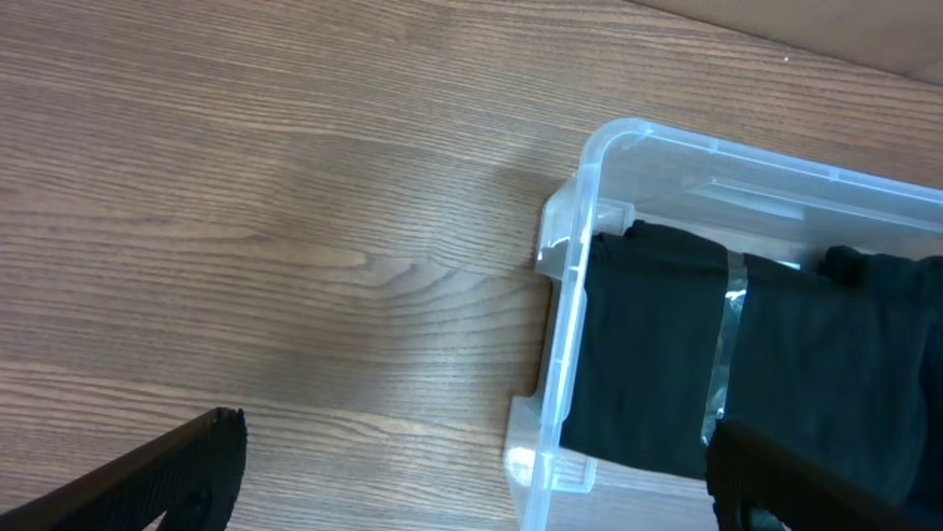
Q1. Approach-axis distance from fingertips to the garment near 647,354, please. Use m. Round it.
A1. 0.19

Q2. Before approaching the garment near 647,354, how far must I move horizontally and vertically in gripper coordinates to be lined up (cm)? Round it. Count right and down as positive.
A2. [12, 12]

